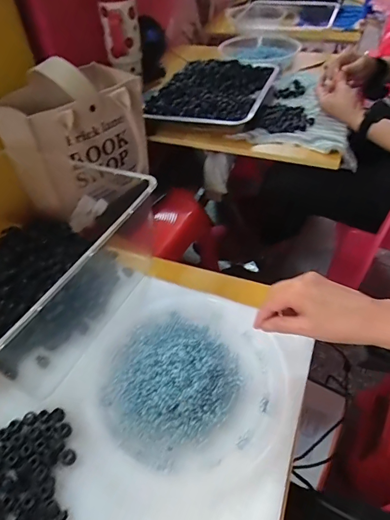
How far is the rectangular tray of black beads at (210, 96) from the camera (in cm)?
88.7
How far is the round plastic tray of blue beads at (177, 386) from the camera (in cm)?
45.4
